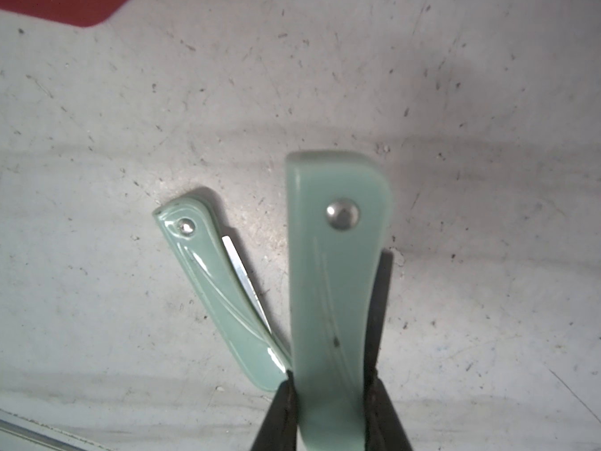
How far does the surface at 539,369 lie from the point of view of this shot? (in cm) Just the number.

13.1

How far does the surface at 238,34 lie from the point of view of this shot? (in cm) Just the number.

10.6

How far does the surface at 57,21 lie from the point of view of this shot? (in cm) Just the number.

10.4

How far does the surface at 447,336 lie from the point of view of this shot? (in cm) Just the number.

13.3

How far does the surface at 12,65 lie from the point of view of this shot? (in cm) Just the number.

12.2

How far does the surface at 239,315 lie from the point of view of this shot? (in cm) Just the number.

13.4

